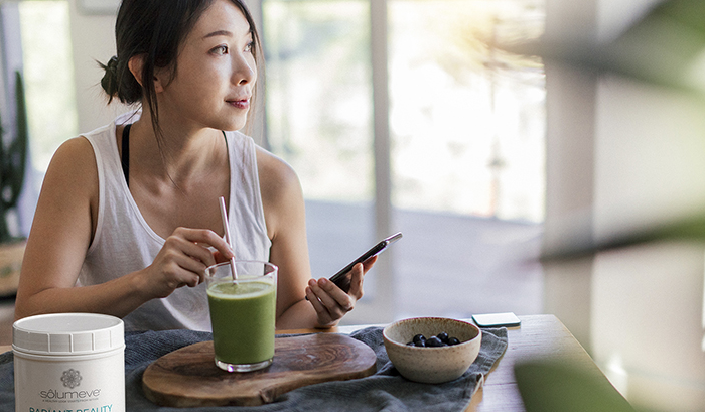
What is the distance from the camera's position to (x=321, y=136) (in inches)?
128

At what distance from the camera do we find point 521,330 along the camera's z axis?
106 centimetres

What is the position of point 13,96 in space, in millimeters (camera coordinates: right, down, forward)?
(-1868, -605, 3973)

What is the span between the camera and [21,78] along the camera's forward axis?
3.39 metres

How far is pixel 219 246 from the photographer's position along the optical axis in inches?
40.1

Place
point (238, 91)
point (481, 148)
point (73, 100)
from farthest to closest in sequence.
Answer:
point (73, 100) > point (481, 148) > point (238, 91)

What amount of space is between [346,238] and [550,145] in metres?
3.09

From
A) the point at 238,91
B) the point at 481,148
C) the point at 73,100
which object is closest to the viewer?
the point at 238,91

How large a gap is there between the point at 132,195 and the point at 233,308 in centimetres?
54

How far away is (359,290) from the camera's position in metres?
1.13

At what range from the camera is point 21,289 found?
1219 millimetres

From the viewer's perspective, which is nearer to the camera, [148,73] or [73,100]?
[148,73]

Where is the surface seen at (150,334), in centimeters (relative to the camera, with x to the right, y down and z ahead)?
(-29, 19, 104)

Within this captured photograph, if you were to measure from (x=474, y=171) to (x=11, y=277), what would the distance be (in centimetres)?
219

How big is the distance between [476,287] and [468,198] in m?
0.39

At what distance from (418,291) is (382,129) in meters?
0.74

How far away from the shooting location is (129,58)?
1342 mm

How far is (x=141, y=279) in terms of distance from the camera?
43.5 inches

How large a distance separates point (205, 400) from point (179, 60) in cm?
69

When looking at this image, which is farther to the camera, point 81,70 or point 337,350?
point 81,70

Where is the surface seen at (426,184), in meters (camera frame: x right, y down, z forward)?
(0.32, -0.09, 3.13)

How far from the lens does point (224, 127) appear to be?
52.1 inches

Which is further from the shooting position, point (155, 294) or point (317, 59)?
point (317, 59)
